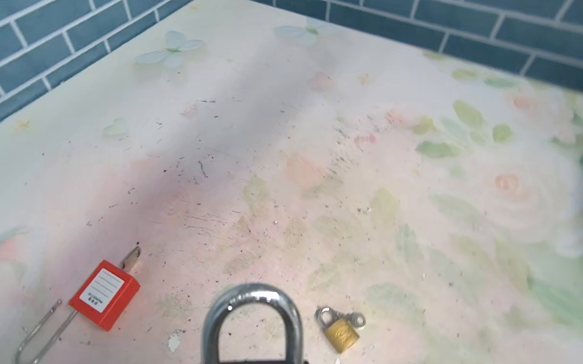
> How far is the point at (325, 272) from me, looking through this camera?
310 millimeters
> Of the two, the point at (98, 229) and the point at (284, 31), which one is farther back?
the point at (284, 31)
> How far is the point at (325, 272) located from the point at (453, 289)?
114 millimeters
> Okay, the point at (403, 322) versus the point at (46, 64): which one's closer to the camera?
the point at (403, 322)
